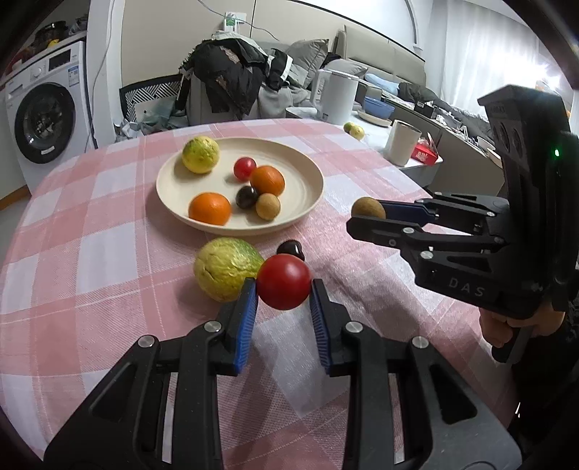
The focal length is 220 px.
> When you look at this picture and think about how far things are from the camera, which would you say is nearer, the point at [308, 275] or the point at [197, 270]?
The point at [308, 275]
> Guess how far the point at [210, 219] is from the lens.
188 millimeters
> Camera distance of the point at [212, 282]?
136 millimeters
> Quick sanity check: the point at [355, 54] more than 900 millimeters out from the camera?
Yes
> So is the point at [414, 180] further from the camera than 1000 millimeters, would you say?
No
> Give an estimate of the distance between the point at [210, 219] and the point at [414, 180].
822 millimeters
